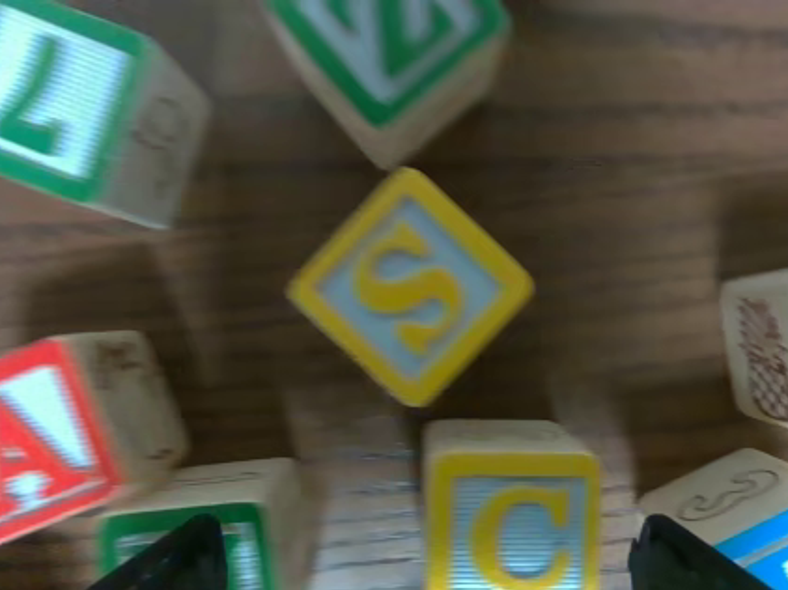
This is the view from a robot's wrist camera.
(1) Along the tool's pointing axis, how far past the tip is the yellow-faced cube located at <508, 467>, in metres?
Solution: 0.01m
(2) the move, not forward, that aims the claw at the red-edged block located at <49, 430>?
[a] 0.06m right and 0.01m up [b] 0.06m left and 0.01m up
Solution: b
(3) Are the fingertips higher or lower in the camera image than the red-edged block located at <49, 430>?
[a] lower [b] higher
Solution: a
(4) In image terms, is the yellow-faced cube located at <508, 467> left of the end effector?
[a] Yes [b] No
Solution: b
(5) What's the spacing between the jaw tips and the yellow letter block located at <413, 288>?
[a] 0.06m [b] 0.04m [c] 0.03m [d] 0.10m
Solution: b
